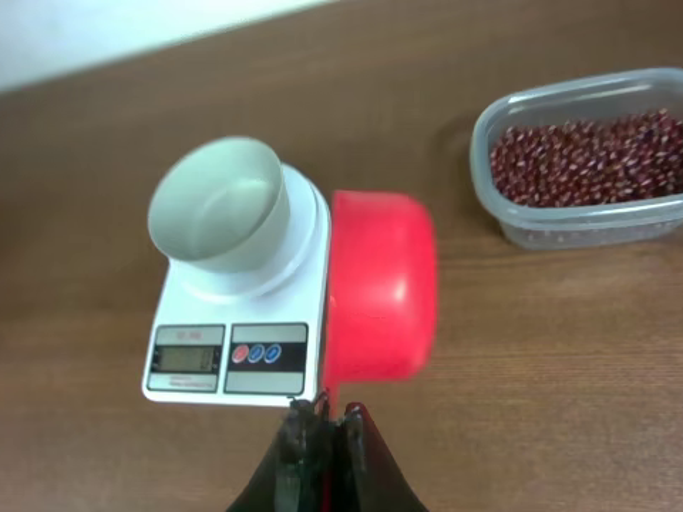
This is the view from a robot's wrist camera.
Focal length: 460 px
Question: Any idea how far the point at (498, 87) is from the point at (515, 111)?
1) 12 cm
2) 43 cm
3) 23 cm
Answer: 1

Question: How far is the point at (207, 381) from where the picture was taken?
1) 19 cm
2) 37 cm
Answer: 2

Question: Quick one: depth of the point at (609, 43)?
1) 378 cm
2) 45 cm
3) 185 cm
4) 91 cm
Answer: 2

